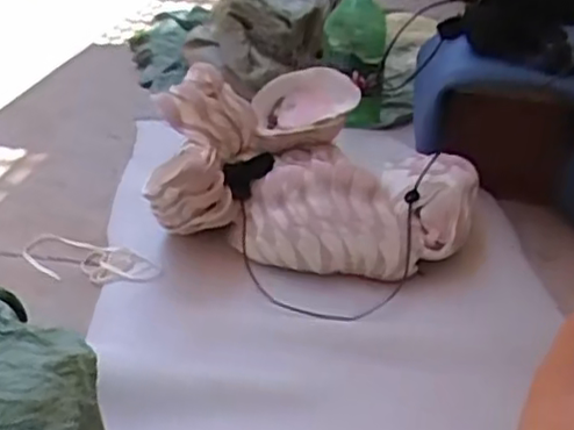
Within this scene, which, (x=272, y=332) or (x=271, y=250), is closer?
(x=272, y=332)

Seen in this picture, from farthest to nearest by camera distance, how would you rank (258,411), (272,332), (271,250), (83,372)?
(271,250)
(272,332)
(258,411)
(83,372)

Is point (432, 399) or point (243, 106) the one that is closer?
point (432, 399)

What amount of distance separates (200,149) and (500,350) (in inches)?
24.16

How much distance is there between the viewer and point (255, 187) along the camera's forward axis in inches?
54.58

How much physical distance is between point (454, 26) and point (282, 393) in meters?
1.18

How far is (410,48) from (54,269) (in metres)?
1.50

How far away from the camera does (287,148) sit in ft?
5.09

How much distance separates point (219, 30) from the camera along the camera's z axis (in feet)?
7.25

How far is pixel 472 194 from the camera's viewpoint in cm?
142.7

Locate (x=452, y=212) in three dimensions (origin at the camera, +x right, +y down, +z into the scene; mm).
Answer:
(303, -5, 1393)

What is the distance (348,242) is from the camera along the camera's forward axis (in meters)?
1.31

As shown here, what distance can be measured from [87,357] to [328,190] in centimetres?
76.4

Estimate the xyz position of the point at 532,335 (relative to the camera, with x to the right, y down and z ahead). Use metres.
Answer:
(0.423, 0.207, 1.295)

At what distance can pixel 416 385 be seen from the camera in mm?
1104

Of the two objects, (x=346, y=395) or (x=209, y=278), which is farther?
(x=209, y=278)

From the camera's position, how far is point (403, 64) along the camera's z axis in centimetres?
248.4

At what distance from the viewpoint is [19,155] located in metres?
1.87

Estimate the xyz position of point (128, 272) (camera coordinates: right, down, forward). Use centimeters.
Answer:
(-28.9, 10.5, 136.9)

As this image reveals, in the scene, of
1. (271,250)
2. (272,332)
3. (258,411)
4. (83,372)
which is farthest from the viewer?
(271,250)

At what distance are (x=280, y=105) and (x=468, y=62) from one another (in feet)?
1.39

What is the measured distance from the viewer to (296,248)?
53.31 inches

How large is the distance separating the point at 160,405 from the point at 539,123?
93.5 cm
